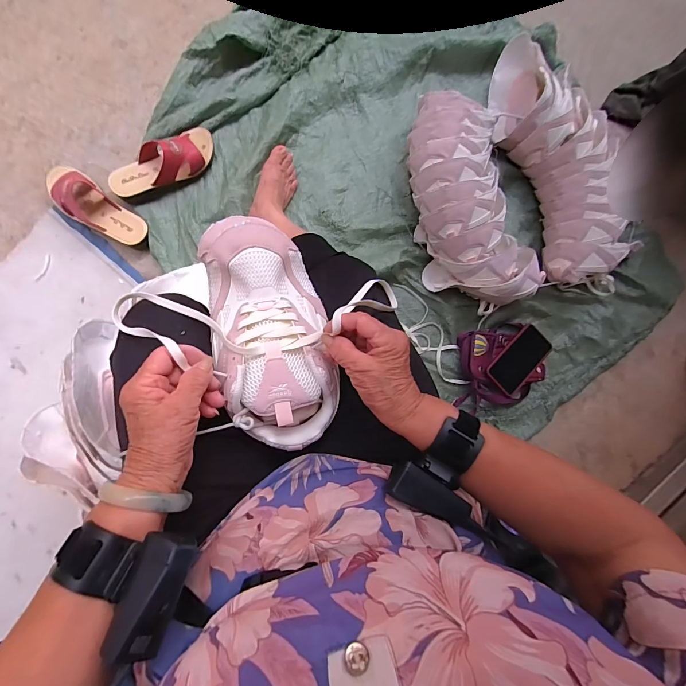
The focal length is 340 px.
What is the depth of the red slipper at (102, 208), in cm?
68.6
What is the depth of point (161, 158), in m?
0.67
